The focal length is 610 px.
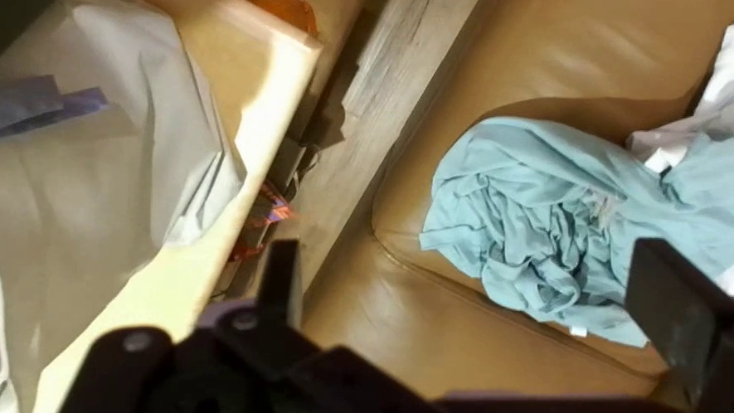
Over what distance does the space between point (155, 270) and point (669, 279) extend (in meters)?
0.879

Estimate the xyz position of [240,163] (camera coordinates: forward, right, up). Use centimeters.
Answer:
(81.1, -17.0, 5.7)

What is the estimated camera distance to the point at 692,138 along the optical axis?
22.72 inches

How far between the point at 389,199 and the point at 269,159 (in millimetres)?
172

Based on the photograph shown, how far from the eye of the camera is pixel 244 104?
2.533 feet

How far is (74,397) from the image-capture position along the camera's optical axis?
0.304ft

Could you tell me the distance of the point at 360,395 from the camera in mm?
88

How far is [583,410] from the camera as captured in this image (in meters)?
0.095

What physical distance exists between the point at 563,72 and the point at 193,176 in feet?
1.464

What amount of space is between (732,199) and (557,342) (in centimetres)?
39.9

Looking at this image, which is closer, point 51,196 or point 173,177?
point 51,196

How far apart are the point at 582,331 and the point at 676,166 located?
0.800 ft

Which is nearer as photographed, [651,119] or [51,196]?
[51,196]

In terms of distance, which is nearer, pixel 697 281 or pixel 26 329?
pixel 697 281

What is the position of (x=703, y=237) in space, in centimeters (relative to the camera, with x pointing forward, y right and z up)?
(63.5, 34.7, -3.2)

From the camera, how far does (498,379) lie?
0.927 metres

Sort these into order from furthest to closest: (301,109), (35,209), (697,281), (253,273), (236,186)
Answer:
(253,273)
(301,109)
(236,186)
(35,209)
(697,281)

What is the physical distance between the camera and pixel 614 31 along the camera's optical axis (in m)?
0.628

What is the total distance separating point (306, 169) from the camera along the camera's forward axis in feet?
4.303

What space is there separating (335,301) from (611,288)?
0.406m

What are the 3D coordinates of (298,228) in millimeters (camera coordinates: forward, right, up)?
(1413, -159, -51)

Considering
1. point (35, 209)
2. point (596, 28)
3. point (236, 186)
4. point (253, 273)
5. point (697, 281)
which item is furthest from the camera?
point (253, 273)

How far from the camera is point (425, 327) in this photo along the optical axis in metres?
0.888
